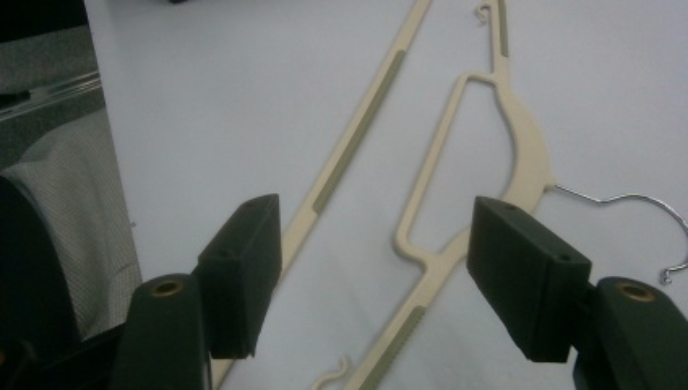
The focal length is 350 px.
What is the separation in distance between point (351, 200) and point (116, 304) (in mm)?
170

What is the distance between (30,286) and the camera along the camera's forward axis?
0.232 metres

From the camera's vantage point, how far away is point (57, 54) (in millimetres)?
1169

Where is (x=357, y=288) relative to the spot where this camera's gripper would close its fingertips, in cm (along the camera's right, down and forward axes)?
(-0.1, 4.2, 7.1)

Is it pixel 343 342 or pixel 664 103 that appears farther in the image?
pixel 664 103

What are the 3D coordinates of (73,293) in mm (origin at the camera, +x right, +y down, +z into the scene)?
(-196, 72, 254)

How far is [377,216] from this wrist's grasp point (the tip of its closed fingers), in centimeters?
9.2

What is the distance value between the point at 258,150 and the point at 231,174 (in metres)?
0.024

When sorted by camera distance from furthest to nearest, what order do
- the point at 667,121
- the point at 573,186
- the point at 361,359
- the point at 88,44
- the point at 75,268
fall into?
the point at 88,44 → the point at 75,268 → the point at 667,121 → the point at 573,186 → the point at 361,359

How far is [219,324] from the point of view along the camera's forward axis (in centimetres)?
7.1

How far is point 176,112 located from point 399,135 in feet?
0.516

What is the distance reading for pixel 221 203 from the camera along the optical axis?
0.693 ft

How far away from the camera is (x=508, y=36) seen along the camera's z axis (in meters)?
0.279

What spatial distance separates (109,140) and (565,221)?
32.8 cm

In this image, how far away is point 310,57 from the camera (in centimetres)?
27.3

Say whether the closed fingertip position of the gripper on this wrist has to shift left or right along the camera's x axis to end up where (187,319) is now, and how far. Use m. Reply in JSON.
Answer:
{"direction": "left", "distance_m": 0.035}

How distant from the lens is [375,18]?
0.968ft

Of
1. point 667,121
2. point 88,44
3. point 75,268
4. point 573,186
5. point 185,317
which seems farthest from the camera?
point 88,44

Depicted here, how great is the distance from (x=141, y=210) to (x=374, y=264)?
0.142 metres

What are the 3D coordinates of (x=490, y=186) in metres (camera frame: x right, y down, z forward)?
(0.089, -0.005, 0.212)

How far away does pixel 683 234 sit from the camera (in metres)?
0.194

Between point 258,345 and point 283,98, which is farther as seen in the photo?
point 283,98

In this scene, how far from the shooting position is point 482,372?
0.162m

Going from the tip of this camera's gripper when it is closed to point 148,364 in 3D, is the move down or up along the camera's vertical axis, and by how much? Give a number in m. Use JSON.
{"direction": "down", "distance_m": 0.018}

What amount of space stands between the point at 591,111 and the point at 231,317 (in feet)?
0.883

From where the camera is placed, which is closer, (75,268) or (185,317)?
(185,317)

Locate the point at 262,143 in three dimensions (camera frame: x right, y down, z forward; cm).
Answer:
(-5.4, -3.4, 23.2)
